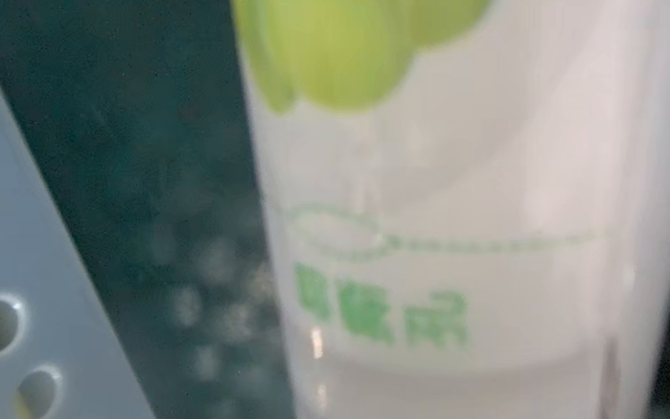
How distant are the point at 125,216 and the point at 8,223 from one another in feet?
0.068

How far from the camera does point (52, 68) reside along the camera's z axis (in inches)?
3.93

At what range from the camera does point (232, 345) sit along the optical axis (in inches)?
4.51

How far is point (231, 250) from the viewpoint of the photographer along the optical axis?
0.104 m

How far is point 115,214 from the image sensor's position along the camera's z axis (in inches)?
4.32

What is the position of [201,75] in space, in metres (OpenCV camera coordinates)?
(-0.023, -0.023, 0.092)

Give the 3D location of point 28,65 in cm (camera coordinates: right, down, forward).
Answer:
(-5.6, -2.5, 10.0)

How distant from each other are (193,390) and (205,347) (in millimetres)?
14

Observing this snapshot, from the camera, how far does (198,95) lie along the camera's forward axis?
0.093 meters

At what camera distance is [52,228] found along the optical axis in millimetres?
101

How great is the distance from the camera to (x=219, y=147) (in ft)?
0.315

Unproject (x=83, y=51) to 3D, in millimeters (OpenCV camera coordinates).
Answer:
(-45, -27, 97)

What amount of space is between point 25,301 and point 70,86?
0.123 ft

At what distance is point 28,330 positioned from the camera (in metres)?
0.094

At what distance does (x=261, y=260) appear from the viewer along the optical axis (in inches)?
4.05

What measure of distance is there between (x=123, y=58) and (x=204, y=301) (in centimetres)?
4.9

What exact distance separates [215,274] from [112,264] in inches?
0.94
